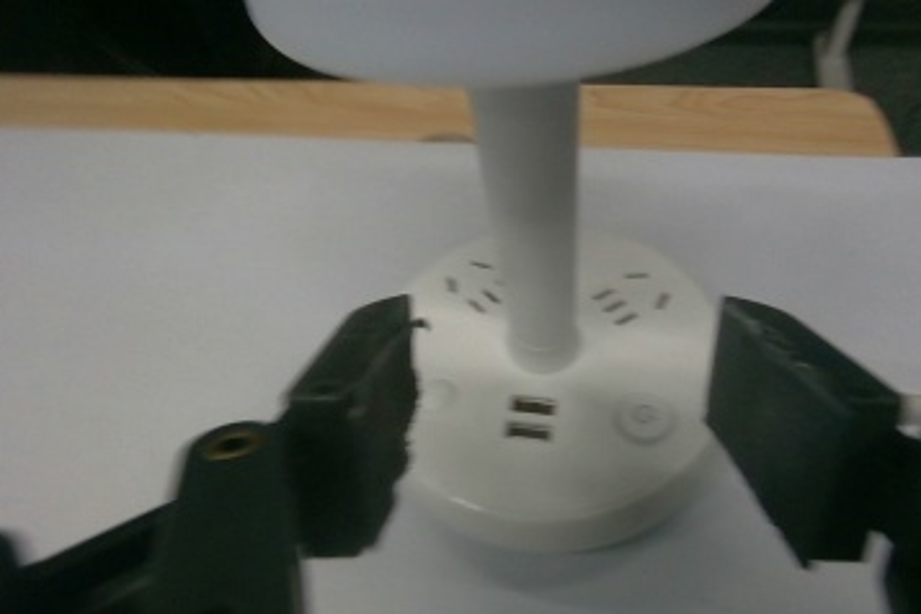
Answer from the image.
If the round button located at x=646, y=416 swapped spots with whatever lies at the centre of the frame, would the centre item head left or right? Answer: right
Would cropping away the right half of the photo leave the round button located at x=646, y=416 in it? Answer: no
